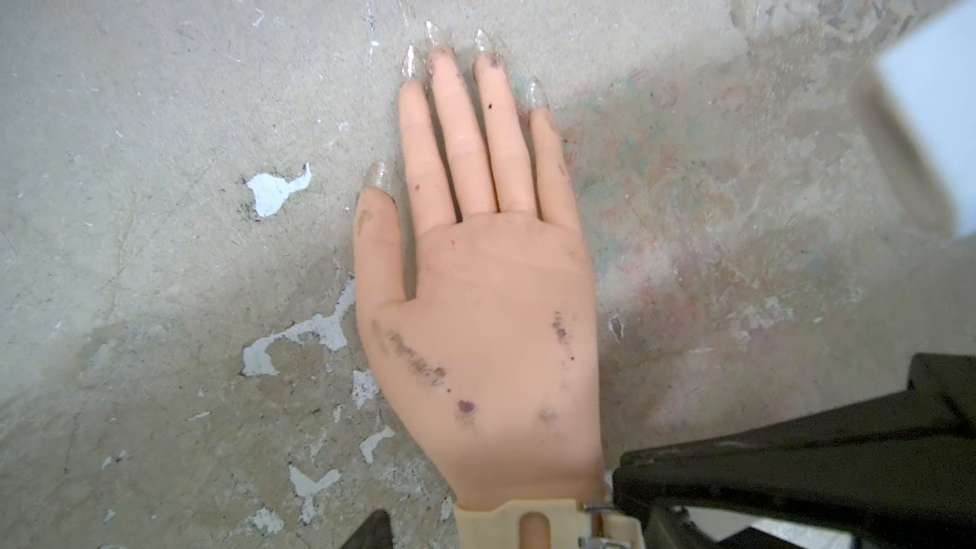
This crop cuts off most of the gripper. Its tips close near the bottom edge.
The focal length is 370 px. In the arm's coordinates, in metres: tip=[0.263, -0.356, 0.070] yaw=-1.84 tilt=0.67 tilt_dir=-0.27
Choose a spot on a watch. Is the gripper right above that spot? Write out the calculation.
Watch: at (490, 542)
Spot straight below the gripper: (523, 520)
Offset right in the image ≈ -0.010 m
Offset up in the image ≈ -0.007 m
Image right, in the arm's axes = (cos(yaw), sin(yaw)) = (cos(-1.84), sin(-1.84)) = (-0.266, -0.964)
Image up, in the arm's axes = (-sin(yaw), cos(yaw)) = (0.964, -0.266)
Move = offset right × image right + offset up × image up = -0.010 × (-0.266, -0.964) + (-0.007) × (0.964, -0.266) = (-0.004, 0.012) m
Target = tip + move = (0.263, -0.356) + (-0.004, 0.012) = (0.259, -0.344) m
Distance to move = √((-0.004)² + 0.012²) = 0.013 m
Lined up (within 0.02 m)? 0.013 < 0.02, so yes
